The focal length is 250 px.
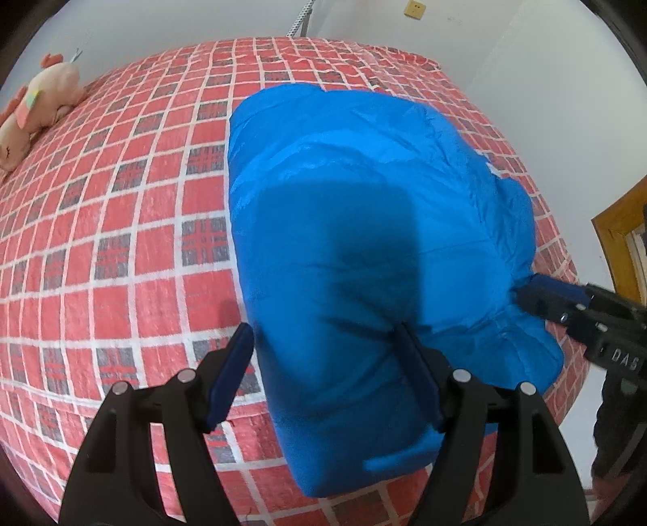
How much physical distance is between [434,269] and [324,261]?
2.34 inches

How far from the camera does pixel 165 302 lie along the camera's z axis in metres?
0.163

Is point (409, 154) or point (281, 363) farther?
point (409, 154)

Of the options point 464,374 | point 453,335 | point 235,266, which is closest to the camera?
point 464,374

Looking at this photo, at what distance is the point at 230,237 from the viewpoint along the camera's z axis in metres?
0.196

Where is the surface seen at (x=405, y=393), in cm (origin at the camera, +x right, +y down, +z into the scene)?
(3.8, 5.8, 10.0)

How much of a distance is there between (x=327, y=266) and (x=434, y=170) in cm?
9.3

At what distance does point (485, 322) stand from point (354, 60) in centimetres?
56.6

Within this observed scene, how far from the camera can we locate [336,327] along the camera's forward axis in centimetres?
10.6

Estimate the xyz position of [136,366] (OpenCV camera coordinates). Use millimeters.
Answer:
(-142, 75, 137)

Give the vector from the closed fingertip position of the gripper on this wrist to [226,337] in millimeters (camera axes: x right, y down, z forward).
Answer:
(-70, 16, 34)

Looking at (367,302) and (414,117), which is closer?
(367,302)

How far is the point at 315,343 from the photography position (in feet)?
0.336

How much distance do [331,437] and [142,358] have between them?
149 millimetres

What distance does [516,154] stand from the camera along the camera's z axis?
1.338 feet

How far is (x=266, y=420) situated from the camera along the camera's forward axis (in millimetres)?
148

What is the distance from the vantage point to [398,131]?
0.141m

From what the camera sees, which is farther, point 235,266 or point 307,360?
point 235,266

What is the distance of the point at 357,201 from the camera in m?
0.123

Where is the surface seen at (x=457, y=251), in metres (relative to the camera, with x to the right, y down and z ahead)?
(0.076, -0.008, 0.128)

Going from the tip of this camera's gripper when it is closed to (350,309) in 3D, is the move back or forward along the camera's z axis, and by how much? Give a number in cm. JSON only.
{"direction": "back", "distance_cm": 2.1}

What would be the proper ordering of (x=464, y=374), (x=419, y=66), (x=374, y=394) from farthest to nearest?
(x=419, y=66)
(x=374, y=394)
(x=464, y=374)

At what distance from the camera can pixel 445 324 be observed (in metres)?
0.123

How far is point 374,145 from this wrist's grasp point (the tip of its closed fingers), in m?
0.113

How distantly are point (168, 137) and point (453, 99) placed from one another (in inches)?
23.23

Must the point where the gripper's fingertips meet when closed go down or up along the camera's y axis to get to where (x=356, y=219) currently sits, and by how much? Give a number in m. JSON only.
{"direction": "up", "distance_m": 0.058}

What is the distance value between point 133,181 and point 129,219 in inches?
2.05
